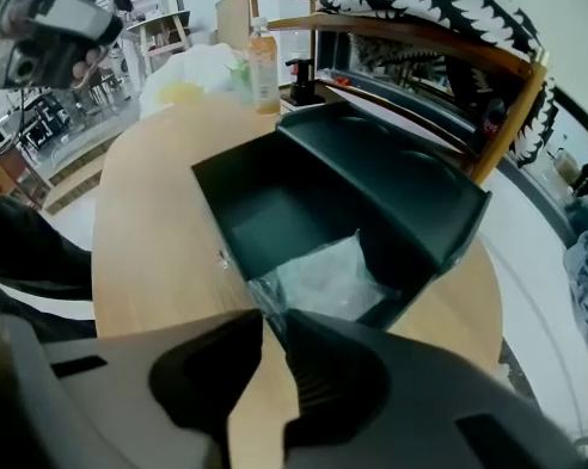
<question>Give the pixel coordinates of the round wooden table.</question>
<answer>(148, 218)</answer>
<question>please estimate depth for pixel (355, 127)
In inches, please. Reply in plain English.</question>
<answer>Along the camera's viewing axis, pixel (355, 127) is 8.9 inches out.</answer>
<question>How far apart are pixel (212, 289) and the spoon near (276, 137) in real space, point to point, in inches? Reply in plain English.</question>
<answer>I can't find the spoon in this picture.</answer>
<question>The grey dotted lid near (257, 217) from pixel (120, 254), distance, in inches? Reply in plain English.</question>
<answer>I can't see the grey dotted lid here.</answer>
